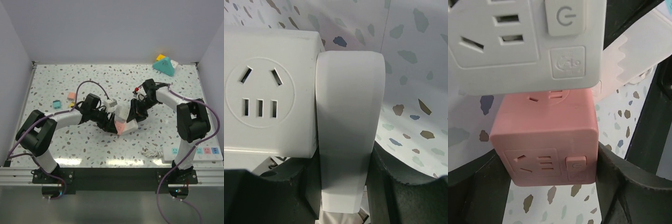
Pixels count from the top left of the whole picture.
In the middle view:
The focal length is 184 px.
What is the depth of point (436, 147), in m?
0.19
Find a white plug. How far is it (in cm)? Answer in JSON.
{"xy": [349, 130], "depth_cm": 9.7}
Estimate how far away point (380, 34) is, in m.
0.15
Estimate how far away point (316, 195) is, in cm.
10.4
